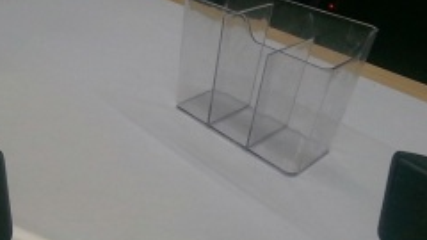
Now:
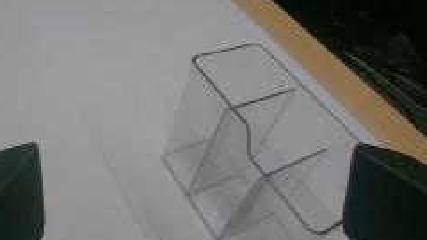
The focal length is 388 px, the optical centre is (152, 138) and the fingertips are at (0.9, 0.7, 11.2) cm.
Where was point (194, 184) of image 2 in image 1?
[211, 117]
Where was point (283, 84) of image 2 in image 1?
[264, 1]
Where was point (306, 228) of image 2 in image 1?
[320, 69]
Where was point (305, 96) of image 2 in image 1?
[284, 4]
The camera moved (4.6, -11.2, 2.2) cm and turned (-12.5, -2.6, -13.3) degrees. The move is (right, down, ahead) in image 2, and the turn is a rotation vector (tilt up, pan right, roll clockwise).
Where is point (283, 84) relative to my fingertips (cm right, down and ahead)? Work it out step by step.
Same point in image 1: (264, 1)
Lens distortion: small
Corrected for the turn = (264, 1) rotated by (12.5, 2.6, 13.3) degrees = (339, -70)
Parallax in y = -70 − 84 = -154 px
Pixels from centre = -70 − 138 = -208 px
Depth = (focal length × move down − pixels from centre × move ahead) / parallax = (388 × (-11.2) − (-208) × 2.2) / (-154) = (-4345.6 − (-457.6)) / (-154) = -3888 / (-154) = 25.2 cm
Right of the camera = (x − centre x) × depth / focal length = (283 − 152) × 25.2 / 388 = 8.5 cm
Down from the camera = (y − centre y) × depth / focal length = (84 − 138) × 25.2 / 388 = -3.5 cm
From the fingertips = (right, down, depth) − fingertips = (8.5, -3.5, 25.2) − (0.9, 0.7, 11.2) = (7.6, -4.2, 14.0) cm
Between the fingers? no
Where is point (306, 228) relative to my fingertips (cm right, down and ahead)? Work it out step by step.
Same point in image 1: (320, 69)
Lens distortion: small
Corrected for the turn = (320, 69) rotated by (12.5, 2.6, 13.3) degrees = (374, 22)
Parallax in y = 22 − 228 = -206 px
Pixels from centre = 22 − 138 = -116 px
Depth = (focal length × move down − pixels from centre × move ahead) / parallax = (388 × (-11.2) − (-116) × 2.2) / (-206) = (-4345.6 − (-255.2)) / (-206) = -4090.4 / (-206) = 19.9 cm
Right of the camera = (x − centre x) × depth / focal length = (306 − 152) × 19.9 / 388 = 7.9 cm
Down from the camera = (y − centre y) × depth / focal length = (228 − 138) × 19.9 / 388 = 4.6 cm
From the fingertips = (right, down, depth) − fingertips = (7.9, 4.6, 19.9) − (0.9, 0.7, 11.2) = (7.0, 3.9, 8.7) cm
Between the fingers? no
